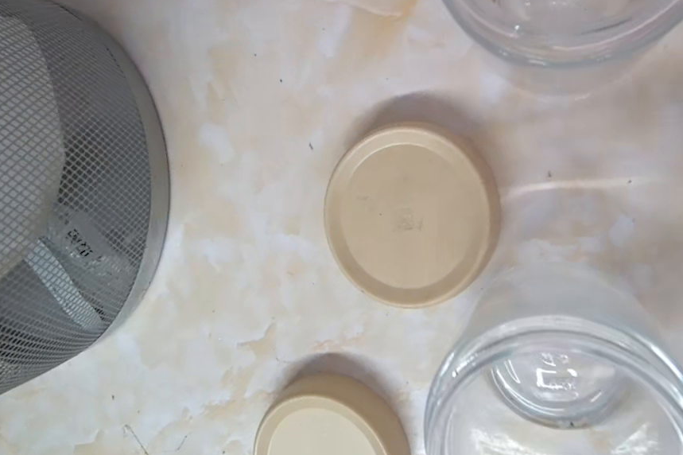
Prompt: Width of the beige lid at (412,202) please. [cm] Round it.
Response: Around 8 cm

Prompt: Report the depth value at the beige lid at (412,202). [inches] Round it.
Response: Around 10 in

